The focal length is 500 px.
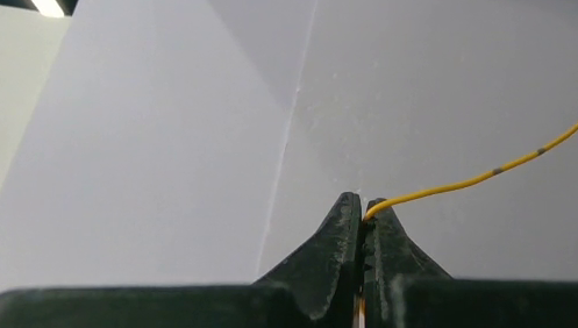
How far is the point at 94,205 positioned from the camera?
28.24 inches

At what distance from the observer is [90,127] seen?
2.479ft

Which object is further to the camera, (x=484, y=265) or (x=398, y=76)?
(x=398, y=76)

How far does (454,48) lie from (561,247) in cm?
34.3

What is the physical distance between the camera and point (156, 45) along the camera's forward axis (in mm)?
795

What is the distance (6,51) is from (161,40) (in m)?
0.26

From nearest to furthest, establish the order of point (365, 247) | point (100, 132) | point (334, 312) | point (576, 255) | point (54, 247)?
point (334, 312) → point (365, 247) → point (576, 255) → point (54, 247) → point (100, 132)

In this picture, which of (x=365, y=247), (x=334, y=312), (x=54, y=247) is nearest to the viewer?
(x=334, y=312)

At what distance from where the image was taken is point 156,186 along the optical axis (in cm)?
72.1

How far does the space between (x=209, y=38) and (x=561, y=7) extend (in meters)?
0.58

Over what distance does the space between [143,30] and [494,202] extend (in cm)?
58.7

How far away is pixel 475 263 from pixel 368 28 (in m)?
0.40

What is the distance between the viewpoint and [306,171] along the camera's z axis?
2.341 ft

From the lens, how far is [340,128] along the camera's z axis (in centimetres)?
73.3

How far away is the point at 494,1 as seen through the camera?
0.79m

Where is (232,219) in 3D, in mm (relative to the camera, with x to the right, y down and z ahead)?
(-73, 74, 698)

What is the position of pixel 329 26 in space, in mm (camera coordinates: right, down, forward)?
(66, -219, 793)

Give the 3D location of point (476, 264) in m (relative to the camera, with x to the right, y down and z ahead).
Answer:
(0.253, 0.137, 0.654)

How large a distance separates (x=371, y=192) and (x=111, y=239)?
0.35 m

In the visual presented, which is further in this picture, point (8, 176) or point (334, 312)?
point (8, 176)

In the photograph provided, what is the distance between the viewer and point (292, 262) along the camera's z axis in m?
0.10

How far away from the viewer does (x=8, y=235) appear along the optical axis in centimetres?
71.1

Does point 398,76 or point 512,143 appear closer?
point 512,143
